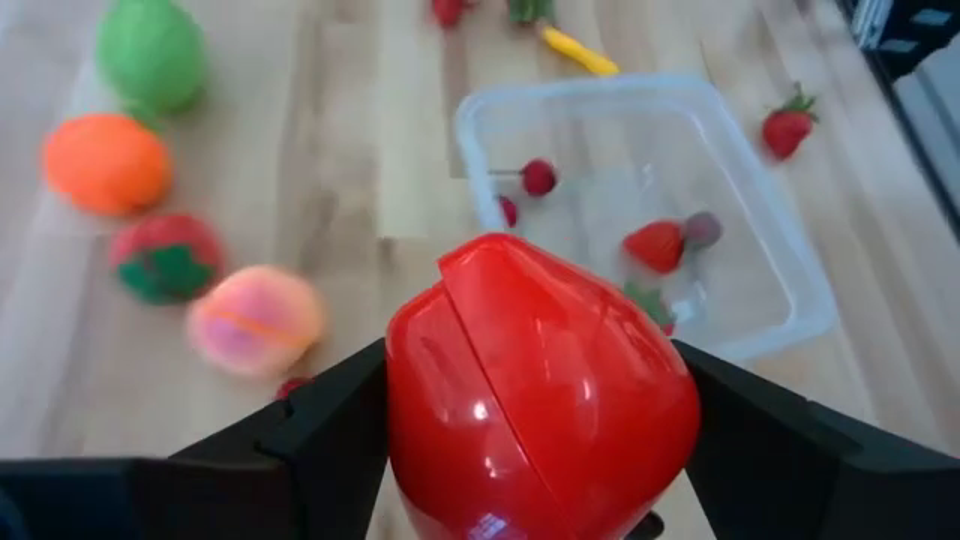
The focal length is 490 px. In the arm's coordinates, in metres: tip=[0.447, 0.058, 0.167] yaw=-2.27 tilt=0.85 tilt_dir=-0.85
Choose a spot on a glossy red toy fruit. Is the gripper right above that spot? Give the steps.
Glossy red toy fruit: at (542, 392)
Spot straight below the gripper: (528, 359)
Gap right in the image ≈ -0.006 m, ignoring height (the point only appears right of the landing spot because of the viewpoint)
Gap up in the image ≈ -0.015 m
Image right, in the arm's axes = (cos(yaw), sin(yaw)) = (cos(-2.27), sin(-2.27)) = (-0.644, -0.765)
Image up, in the arm's axes = (-sin(yaw), cos(yaw)) = (0.765, -0.644)
Move = gap right × image right + gap up × image up = -0.006 × (-0.644, -0.765) + (-0.015) × (0.765, -0.644) = (-0.008, 0.014) m
New position = tip + move = (0.447, 0.058) + (-0.008, 0.014) = (0.439, 0.072) m
Length of the move = √((-0.008)² + 0.014²) = 0.016 m
Lined up (within 0.02 m)? 0.016 < 0.02, so yes
